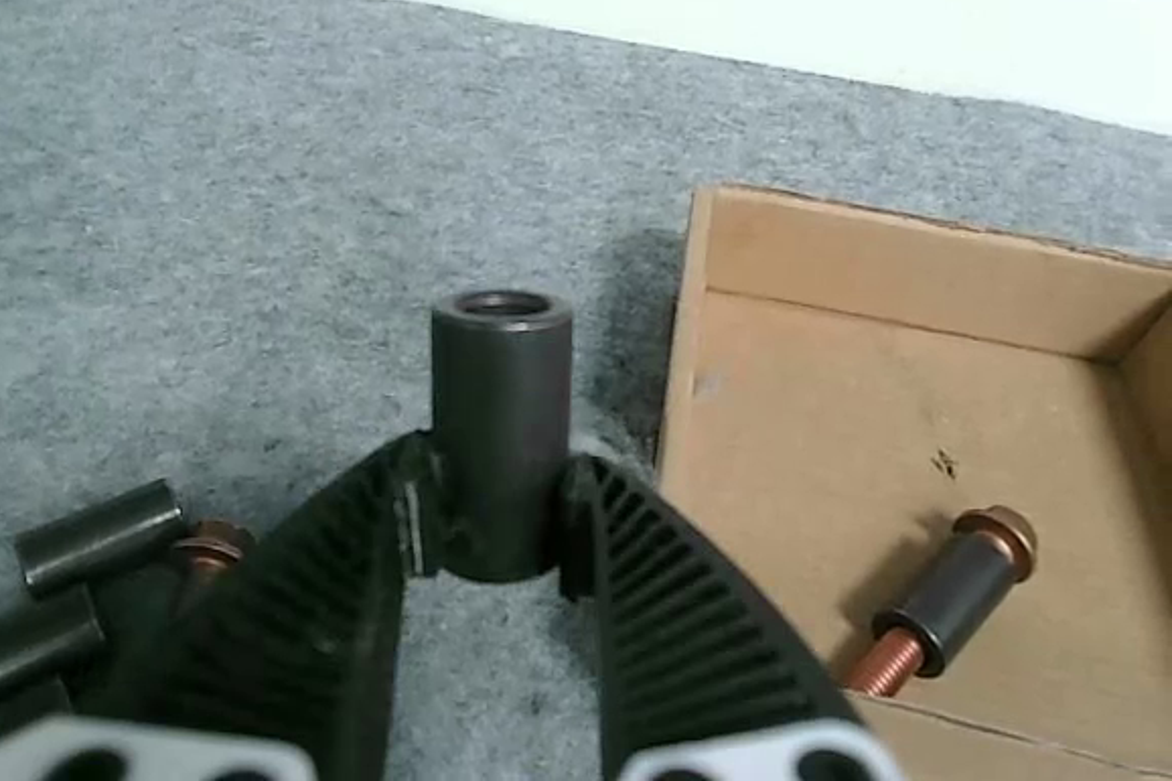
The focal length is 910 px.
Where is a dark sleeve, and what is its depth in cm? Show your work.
Position in the image: (499, 396)
Opposite edges: (492, 583), (504, 291)
Size in pixels = sqrt((504 - 492)^2 + (583 - 291)^2) = 292 px
True size: about 4.0 cm
Distance from the camera = focal length * true size / size in pixels = 910 * 4.0 / 292 = 12.5 cm
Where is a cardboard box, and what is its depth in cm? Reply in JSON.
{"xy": [929, 280], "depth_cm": 29.3}
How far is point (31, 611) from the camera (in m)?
0.195
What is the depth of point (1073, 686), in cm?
21.6
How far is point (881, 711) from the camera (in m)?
0.175
